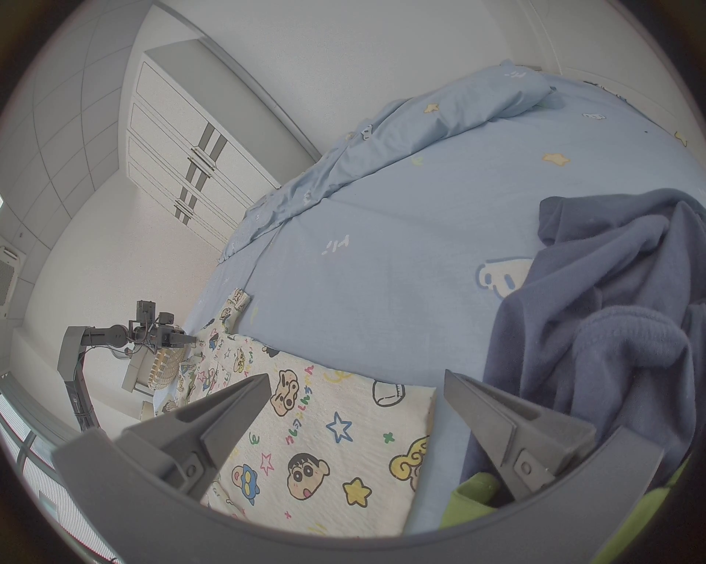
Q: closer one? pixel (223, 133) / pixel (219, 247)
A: pixel (223, 133)
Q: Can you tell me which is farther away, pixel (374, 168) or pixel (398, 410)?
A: Pixel (374, 168) lies farther out.
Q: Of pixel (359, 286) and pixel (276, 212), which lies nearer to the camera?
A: Looks like pixel (359, 286).
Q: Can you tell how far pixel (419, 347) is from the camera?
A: It's 13.3 centimetres away.
